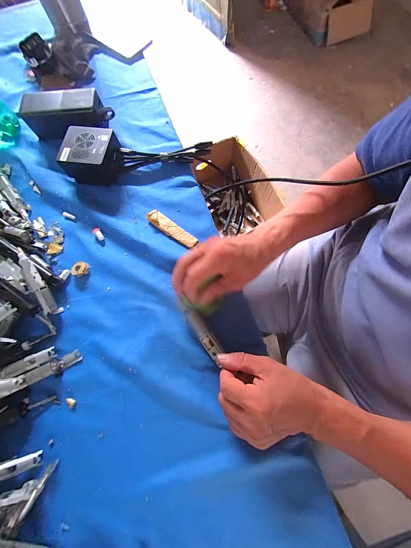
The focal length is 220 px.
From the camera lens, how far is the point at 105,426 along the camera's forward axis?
0.893 ft

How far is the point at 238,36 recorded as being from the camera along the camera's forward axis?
1.247m

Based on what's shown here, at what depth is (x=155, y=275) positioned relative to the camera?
323mm

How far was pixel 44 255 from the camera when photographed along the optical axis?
33.3cm

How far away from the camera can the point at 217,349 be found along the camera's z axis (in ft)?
0.906

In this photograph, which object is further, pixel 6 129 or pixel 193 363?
pixel 6 129

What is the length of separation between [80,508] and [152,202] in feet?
1.327

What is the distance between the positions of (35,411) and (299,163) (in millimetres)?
1297

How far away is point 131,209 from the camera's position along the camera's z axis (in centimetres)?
35.6

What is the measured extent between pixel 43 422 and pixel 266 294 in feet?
1.204

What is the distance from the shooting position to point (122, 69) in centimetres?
44.5

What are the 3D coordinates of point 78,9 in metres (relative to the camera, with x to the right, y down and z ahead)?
(-0.266, -0.553, 0.455)

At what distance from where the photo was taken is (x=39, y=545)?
0.231m

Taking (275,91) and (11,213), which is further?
(275,91)

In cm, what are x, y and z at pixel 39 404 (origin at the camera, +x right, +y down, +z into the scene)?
(-21.0, 16.6, 27.6)

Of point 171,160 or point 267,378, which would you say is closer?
point 267,378

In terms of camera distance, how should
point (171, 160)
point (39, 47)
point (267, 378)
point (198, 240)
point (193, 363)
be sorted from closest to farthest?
point (267, 378) < point (193, 363) < point (198, 240) < point (171, 160) < point (39, 47)

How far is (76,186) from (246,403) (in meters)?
0.408

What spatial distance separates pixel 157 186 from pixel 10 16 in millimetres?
599

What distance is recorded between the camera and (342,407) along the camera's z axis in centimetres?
23.4

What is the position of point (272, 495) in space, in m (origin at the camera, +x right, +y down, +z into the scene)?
(0.076, 0.253, 0.248)

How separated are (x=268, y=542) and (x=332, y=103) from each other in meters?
1.631

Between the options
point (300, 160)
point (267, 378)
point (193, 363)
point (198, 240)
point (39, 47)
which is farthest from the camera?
point (300, 160)
